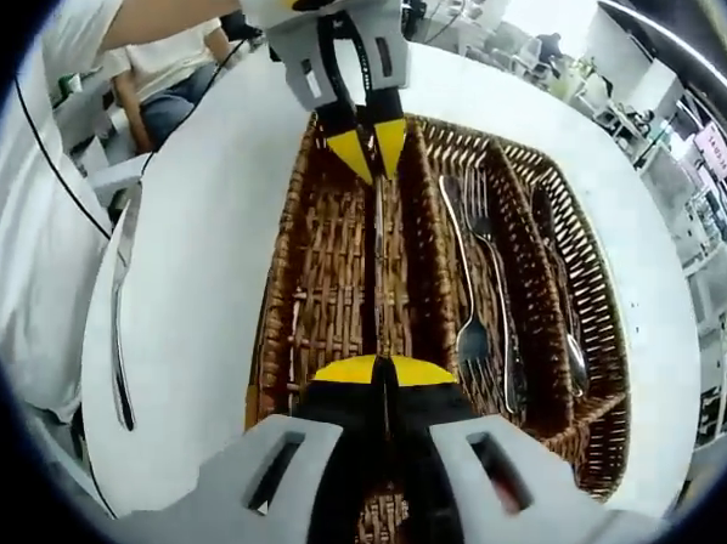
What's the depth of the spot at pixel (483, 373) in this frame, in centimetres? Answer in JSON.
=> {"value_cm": 15.0}
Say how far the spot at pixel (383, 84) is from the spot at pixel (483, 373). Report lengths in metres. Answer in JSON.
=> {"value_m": 0.195}
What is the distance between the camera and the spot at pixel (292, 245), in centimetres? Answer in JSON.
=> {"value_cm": 13.5}
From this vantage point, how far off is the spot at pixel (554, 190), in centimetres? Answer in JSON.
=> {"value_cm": 20.5}
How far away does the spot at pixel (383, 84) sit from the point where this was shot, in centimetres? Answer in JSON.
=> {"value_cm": 12.4}
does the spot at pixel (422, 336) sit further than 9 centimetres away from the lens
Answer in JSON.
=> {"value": true}
